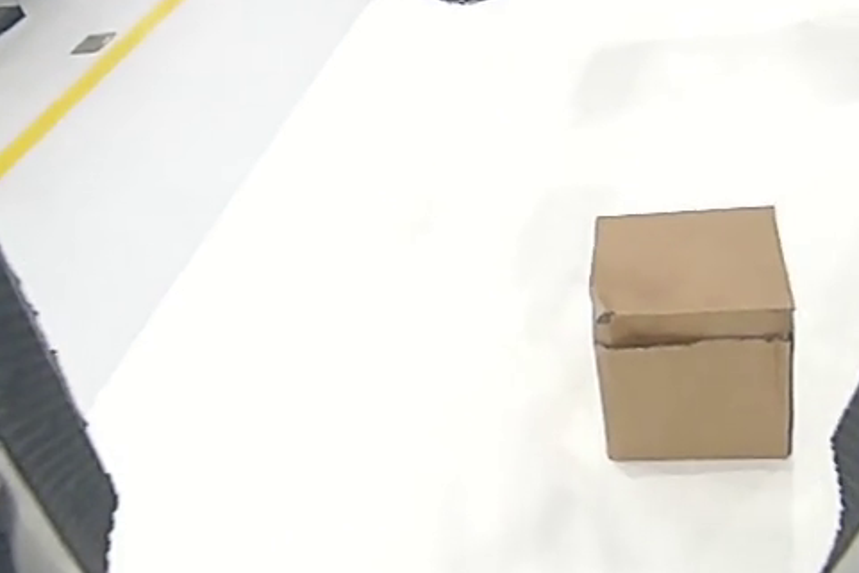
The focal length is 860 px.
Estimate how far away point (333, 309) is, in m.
0.53
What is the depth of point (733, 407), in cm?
36.5
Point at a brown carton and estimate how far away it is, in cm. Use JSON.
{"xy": [693, 300], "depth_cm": 33.9}
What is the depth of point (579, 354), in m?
0.46
